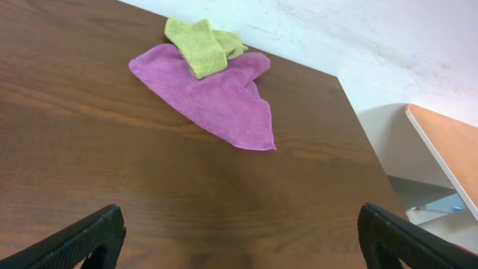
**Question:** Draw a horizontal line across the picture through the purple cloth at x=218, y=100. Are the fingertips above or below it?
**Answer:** below

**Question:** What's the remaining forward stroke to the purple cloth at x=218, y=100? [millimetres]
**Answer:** 388 mm

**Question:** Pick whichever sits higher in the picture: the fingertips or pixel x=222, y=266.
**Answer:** the fingertips

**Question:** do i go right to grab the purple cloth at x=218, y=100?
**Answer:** nope

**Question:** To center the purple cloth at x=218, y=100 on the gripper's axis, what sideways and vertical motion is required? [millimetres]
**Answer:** left by 39 mm and down by 68 mm

